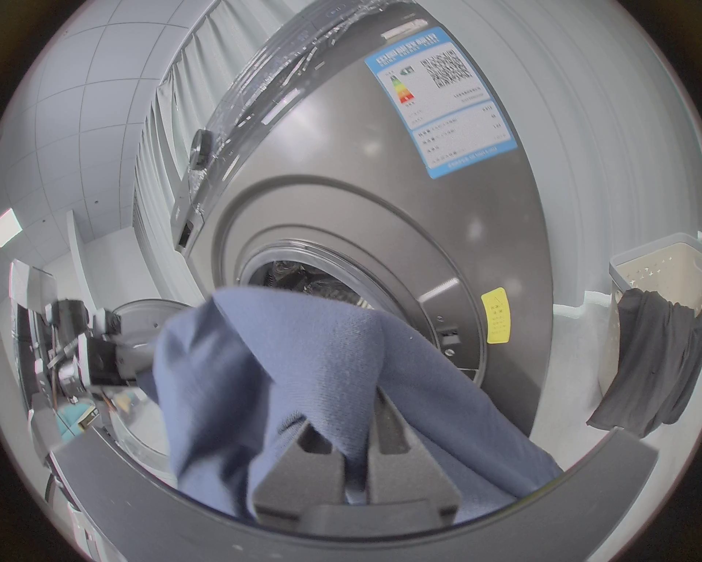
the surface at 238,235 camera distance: 0.246 metres
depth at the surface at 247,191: 0.192 metres
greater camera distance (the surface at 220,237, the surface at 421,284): the surface at 220,237
